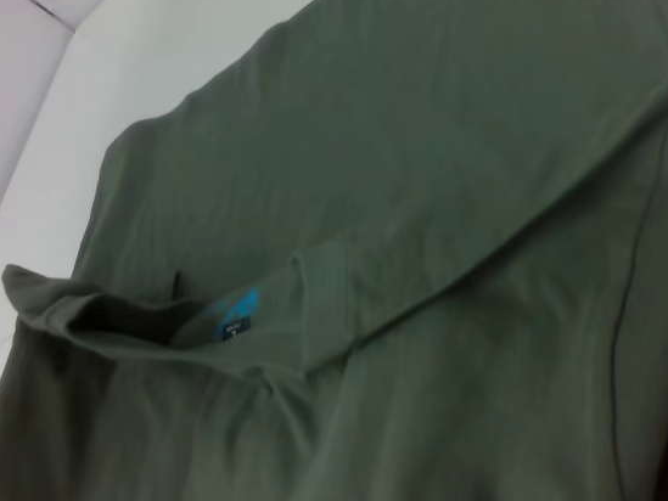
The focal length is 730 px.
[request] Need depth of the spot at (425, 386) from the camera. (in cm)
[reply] 28 centimetres.
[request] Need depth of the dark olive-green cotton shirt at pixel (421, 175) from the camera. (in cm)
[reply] 36 centimetres.
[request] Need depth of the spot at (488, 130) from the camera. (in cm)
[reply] 34 centimetres.
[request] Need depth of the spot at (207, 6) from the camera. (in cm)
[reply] 74 centimetres.
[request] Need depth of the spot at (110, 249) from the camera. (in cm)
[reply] 61 centimetres.
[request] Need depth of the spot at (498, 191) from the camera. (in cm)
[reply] 31 centimetres.
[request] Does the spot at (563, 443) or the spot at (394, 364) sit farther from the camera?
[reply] The spot at (394, 364).
